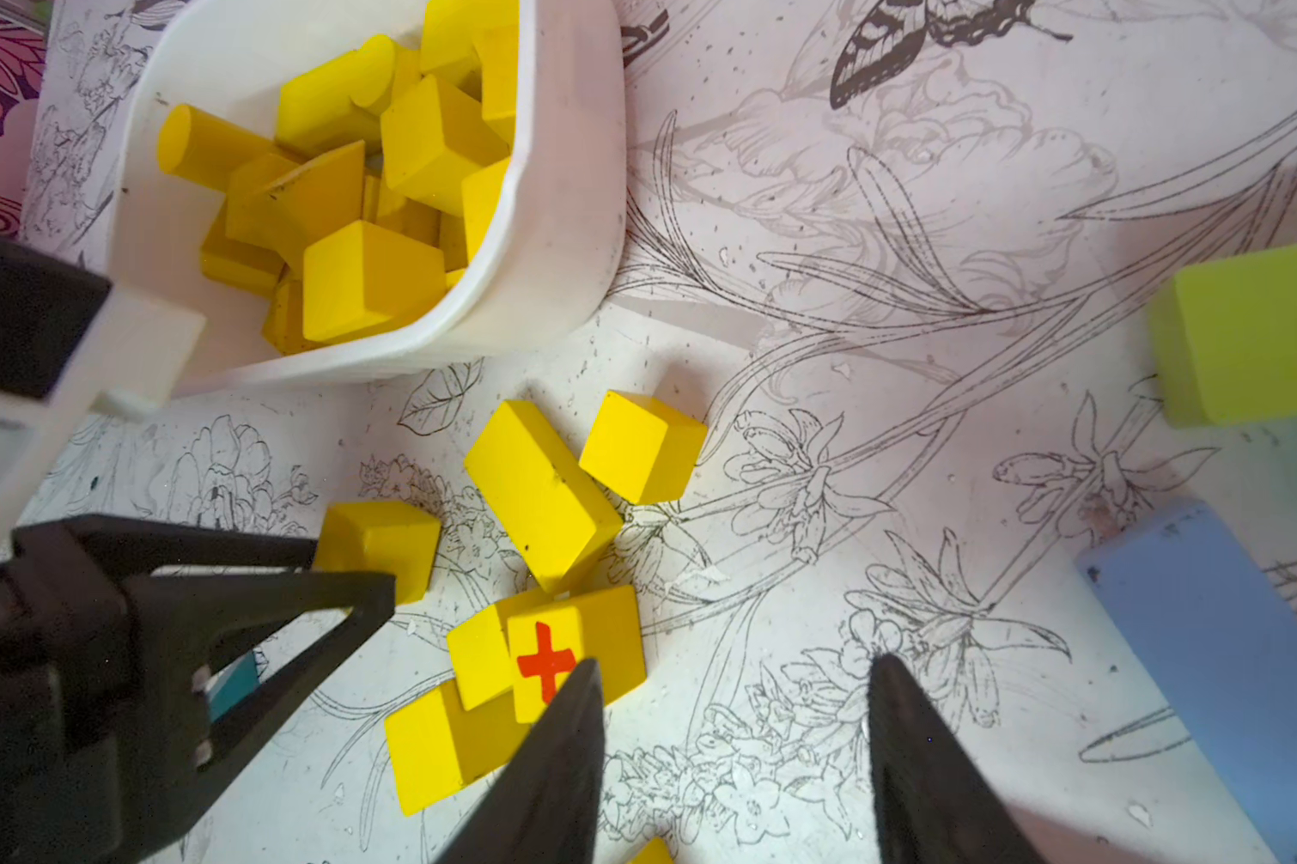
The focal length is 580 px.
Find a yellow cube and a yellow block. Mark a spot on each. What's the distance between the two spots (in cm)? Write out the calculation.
Yellow cube: at (447, 744), depth ≈ 18.2 cm
Yellow block: at (556, 514), depth ≈ 19.4 cm
Offset across the image ≈ 7.1 cm
Depth offset = 19.4 − 18.2 = 1.2 cm
Straight-line distance = √(offset across the image² + depth offset²) = √(7.1² + 1.2²) = 7.2 cm
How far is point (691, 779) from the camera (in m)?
0.178
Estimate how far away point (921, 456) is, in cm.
16.1
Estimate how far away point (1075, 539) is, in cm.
14.3
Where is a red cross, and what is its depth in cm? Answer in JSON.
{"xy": [544, 665], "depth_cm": 17.1}
